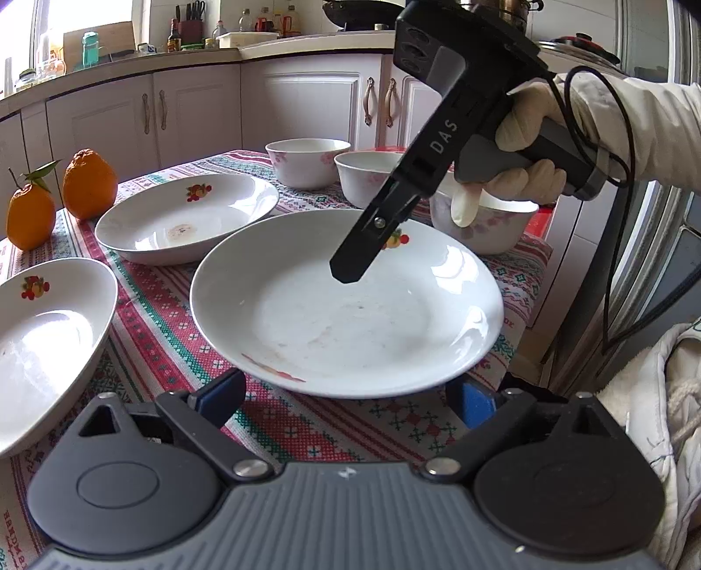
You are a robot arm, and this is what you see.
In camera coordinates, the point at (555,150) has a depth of 6.7 in.
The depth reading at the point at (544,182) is 6.9 in.
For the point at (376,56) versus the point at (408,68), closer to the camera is the point at (408,68).
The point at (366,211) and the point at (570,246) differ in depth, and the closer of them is the point at (366,211).
